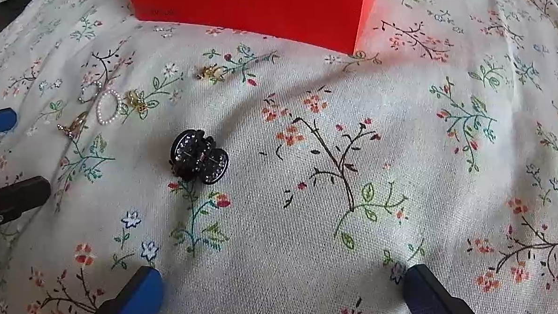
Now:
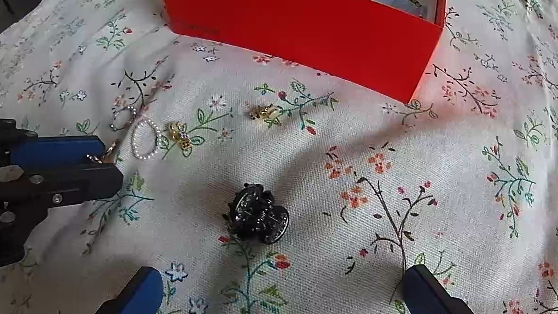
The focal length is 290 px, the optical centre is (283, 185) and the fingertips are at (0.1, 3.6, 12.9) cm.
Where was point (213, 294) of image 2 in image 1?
[163, 237]
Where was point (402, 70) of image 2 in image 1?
[340, 22]
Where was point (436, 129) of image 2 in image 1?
[377, 72]
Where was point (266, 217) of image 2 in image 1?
[205, 158]
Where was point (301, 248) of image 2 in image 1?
[240, 186]
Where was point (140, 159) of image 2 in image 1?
[102, 124]
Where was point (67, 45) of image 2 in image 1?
[46, 43]
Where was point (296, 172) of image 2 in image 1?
[236, 119]
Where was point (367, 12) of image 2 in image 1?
out of view
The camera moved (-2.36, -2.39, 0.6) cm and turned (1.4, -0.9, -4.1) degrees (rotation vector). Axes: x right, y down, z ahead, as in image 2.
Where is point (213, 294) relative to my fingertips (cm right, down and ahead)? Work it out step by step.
In image 1: (163, 237)
Lens distortion: too large to triangulate
Depth ≈ 11.1 cm
Right of the camera ≈ -2.9 cm
Down from the camera ≈ 4.5 cm
Offset = (right, down, depth) - fingertips = (-2.9, 4.5, 11.1) - (0.1, 3.6, 12.9) = (-3.0, 0.9, -1.8) cm
Between the fingers? maybe
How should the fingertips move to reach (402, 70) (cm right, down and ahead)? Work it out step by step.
In image 1: (340, 22)
Lens distortion: too large to triangulate
Depth ≈ 13.7 cm
Right of the camera ≈ 6.3 cm
Down from the camera ≈ -6.2 cm
Offset = (right, down, depth) - fingertips = (6.3, -6.2, 13.7) - (0.1, 3.6, 12.9) = (6.2, -9.8, 0.8) cm
Between the fingers? no
